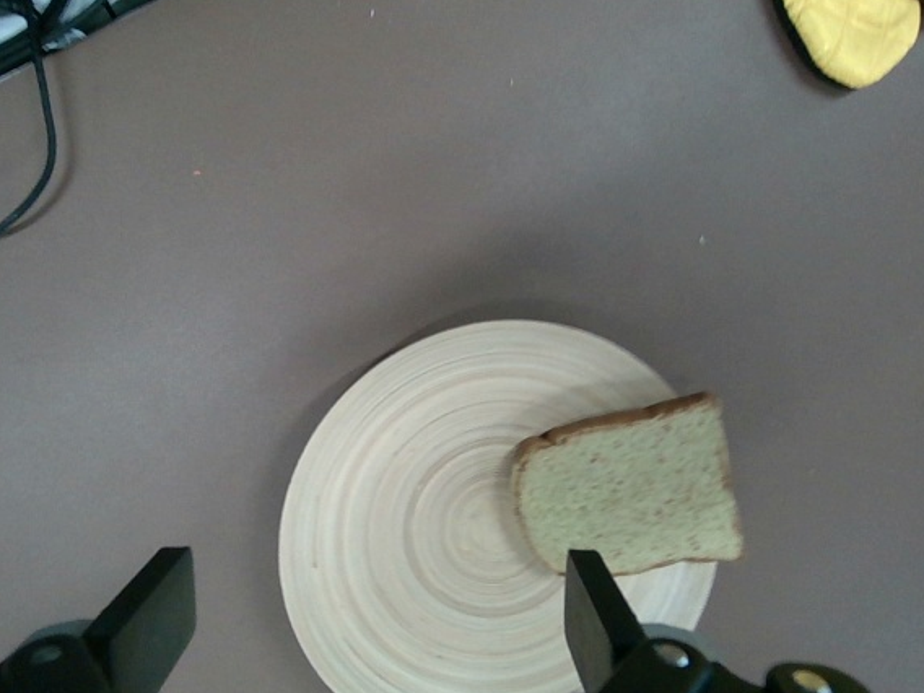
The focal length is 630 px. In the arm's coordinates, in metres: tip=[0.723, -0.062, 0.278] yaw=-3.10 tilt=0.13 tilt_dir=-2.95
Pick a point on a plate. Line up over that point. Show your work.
Plate: pixel (423, 605)
Going straight down, the gripper lands at: (357, 421)
Gap right in the picture ≈ 0.043 m
Gap up in the picture ≈ -0.139 m
Picture right, in the arm's axes = (cos(yaw), sin(yaw)) = (cos(-3.10), sin(-3.10)) = (-0.999, -0.042)
Picture up, in the arm's axes = (-sin(yaw), cos(yaw)) = (0.042, -0.999)
Move = gap right × picture right + gap up × picture up = 0.043 × (-0.999, -0.042) + (-0.139) × (0.042, -0.999) = (-0.049, 0.137) m
Goal = tip + move = (0.723, -0.062) + (-0.049, 0.137) = (0.674, 0.075) m
Distance to move = √((-0.049)² + 0.137²) = 0.145 m
Lined up already (within 0.02 m)? 0.145 ≥ 0.02, so no
